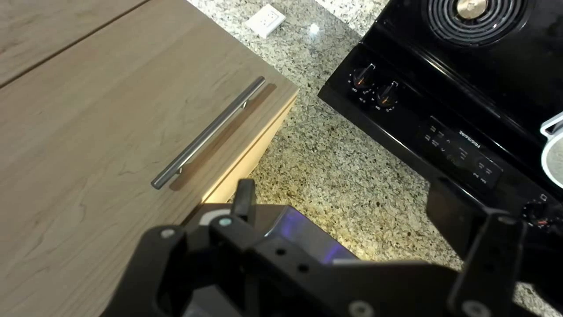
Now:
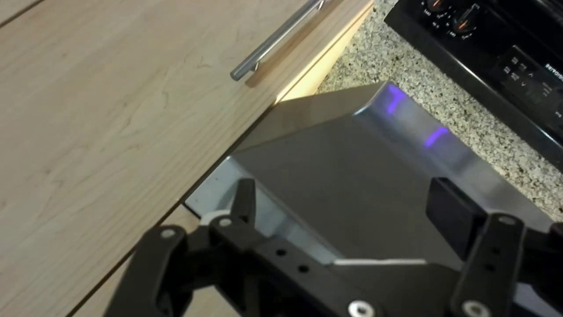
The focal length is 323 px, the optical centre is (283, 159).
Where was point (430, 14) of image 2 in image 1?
[356, 90]
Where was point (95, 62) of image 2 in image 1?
[5, 179]
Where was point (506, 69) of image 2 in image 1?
[427, 137]
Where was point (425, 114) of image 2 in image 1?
[324, 235]
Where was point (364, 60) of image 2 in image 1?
[302, 132]
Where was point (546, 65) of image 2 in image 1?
[460, 132]
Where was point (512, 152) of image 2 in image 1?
hidden
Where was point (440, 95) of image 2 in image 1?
[374, 161]
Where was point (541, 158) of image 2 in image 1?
hidden
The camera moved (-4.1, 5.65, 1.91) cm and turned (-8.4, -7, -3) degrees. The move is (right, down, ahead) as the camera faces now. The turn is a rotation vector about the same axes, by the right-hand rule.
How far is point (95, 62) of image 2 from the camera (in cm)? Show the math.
Same point in image 1: (5, 179)
Lens distortion: small
With the camera's turn undone = (5, 179) rotated by (8.4, 7, 3) degrees = (67, 119)
Disparity in y = 119 - 62 = 57 px
Pixels from centre = 119 - 159 = -40 px
Depth = (focal length * move down - pixels from centre * move ahead) / disparity = (323 * 5.65 - (-40) * 1.91) / 57 = (1824.95 - (-76.4)) / 57 = 1901.35 / 57 = 33.4 cm
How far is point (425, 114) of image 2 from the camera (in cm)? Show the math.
Same point in image 1: (324, 235)
Lens distortion: small
With the camera's turn undone = (324, 235) rotated by (8.4, 7, 3) degrees = (361, 191)
Disparity in y = 191 - 114 = 77 px
Pixels from centre = 191 - 159 = 32 px
Depth = (focal length * move down - pixels from centre * move ahead) / disparity = (323 * 5.65 - 32 * 1.91) / 77 = (1824.95 - 61.12) / 77 = 1763.83 / 77 = 22.9 cm
